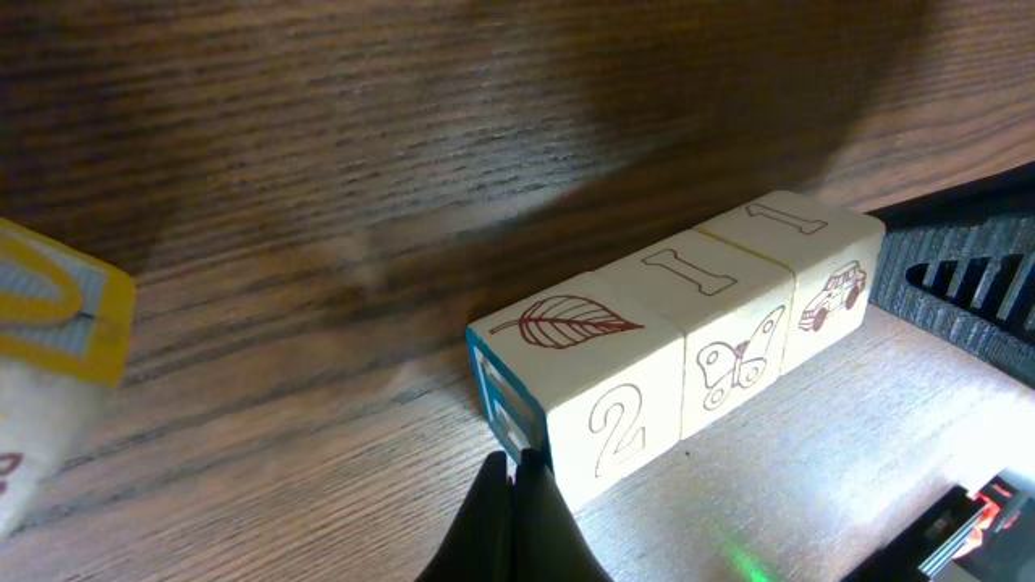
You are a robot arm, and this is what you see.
1. What does the pale wood block at column 576, row 353 measure across?
[a] 0.083 m [b] 0.021 m [c] 0.166 m [d] 0.041 m
[d] 0.041 m
2. Guess how far the pale wood block at column 576, row 353 is from the lens.
[a] 0.137 m [b] 0.093 m [c] 0.044 m [d] 0.064 m
[b] 0.093 m
